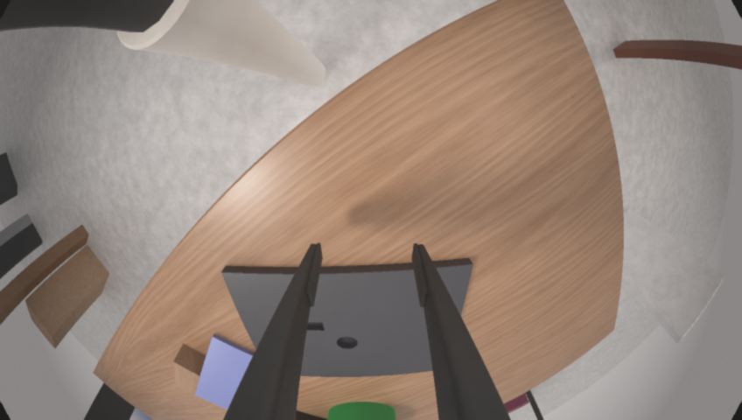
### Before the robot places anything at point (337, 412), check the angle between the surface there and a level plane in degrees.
around 90 degrees

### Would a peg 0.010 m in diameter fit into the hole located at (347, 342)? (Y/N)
Y

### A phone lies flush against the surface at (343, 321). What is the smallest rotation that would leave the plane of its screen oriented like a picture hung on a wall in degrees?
around 90 degrees

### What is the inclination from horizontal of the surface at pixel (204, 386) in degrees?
around 26 degrees

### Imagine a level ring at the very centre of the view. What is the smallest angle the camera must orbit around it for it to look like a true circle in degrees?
around 24 degrees

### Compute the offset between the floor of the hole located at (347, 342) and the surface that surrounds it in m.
around 0.008 m

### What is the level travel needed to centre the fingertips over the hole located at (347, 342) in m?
around 0.126 m

